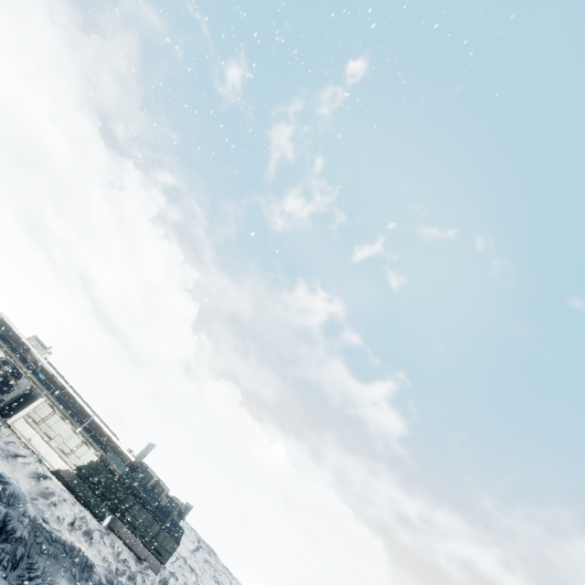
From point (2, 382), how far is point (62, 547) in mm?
26399

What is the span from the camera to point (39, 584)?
10844mm

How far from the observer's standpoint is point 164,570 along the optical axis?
93.4 feet

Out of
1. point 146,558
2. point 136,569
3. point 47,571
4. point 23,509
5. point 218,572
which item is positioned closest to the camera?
point 47,571

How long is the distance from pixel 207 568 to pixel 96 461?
30271mm

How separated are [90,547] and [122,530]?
5616 mm

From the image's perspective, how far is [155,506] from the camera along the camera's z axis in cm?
2791

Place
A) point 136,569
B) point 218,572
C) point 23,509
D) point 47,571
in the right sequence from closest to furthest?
point 47,571
point 23,509
point 136,569
point 218,572

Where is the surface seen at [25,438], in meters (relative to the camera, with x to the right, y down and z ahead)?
(-21.77, 11.87, 23.81)

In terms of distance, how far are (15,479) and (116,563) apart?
997 cm

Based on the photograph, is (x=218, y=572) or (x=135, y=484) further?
(x=218, y=572)

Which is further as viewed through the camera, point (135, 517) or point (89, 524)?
point (135, 517)

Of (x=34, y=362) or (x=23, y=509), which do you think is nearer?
(x=23, y=509)

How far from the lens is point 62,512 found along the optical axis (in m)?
20.1

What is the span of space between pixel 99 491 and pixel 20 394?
34.8 ft

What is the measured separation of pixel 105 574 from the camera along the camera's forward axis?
1548 cm

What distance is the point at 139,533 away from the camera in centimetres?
2603

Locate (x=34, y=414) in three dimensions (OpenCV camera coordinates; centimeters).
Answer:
(-2166, 1023, 2453)

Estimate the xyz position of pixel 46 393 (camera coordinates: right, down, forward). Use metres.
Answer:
(-21.69, 8.89, 25.75)

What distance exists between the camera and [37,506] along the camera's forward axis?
61.8 feet

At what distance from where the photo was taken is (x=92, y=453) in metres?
25.9

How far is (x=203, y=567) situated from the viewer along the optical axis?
4084 centimetres

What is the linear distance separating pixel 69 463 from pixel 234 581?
44.2 meters
